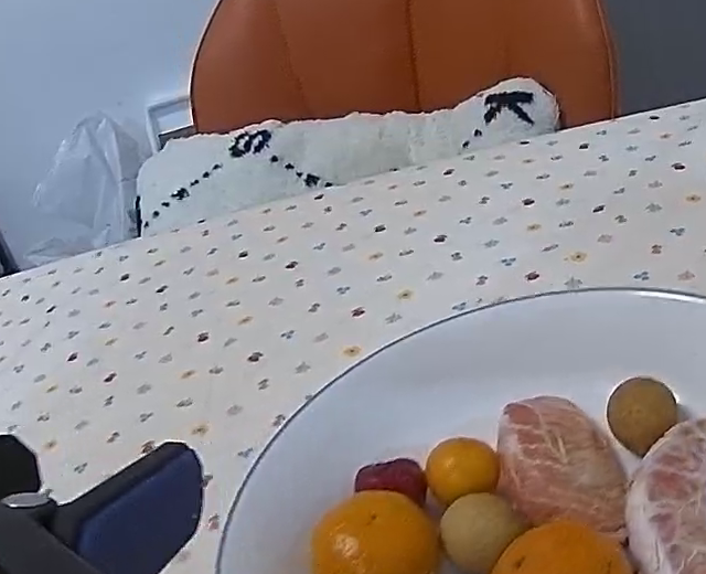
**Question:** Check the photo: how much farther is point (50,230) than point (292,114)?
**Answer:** roughly 0.86 meters

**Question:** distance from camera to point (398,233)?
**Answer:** roughly 0.47 meters

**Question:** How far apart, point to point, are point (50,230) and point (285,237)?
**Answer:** roughly 1.39 meters

